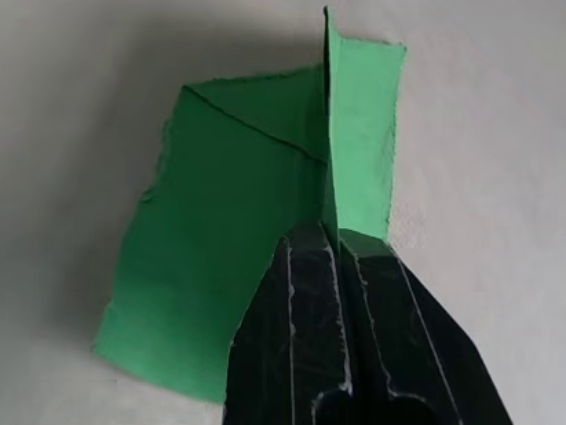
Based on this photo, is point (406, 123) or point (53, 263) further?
point (406, 123)

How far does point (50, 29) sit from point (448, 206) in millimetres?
139

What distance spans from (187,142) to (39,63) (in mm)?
40

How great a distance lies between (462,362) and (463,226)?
0.448 feet

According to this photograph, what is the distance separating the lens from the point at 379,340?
0.065 m

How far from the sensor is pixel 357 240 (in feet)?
0.286

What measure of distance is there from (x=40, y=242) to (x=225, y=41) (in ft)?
0.279

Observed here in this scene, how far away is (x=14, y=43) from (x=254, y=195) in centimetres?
6.8

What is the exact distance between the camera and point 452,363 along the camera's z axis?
6.4 cm

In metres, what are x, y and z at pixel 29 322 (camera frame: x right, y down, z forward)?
(-0.048, 0.021, 0.105)

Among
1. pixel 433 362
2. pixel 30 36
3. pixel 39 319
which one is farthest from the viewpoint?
pixel 30 36

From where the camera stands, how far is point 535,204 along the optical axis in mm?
227

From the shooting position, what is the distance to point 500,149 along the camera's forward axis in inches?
9.02

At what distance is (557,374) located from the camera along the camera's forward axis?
0.616 feet

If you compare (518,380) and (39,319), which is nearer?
(39,319)

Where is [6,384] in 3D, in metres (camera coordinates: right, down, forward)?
(-0.049, 0.031, 0.099)

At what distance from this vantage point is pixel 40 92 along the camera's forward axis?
12.5 cm

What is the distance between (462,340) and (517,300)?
142 mm

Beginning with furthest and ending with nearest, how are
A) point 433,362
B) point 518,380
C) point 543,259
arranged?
point 543,259 > point 518,380 > point 433,362

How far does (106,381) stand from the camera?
0.108m

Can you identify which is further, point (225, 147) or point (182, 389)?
point (225, 147)

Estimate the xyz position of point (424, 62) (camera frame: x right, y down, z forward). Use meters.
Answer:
(0.060, -0.063, 0.221)

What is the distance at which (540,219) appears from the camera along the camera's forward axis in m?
0.223
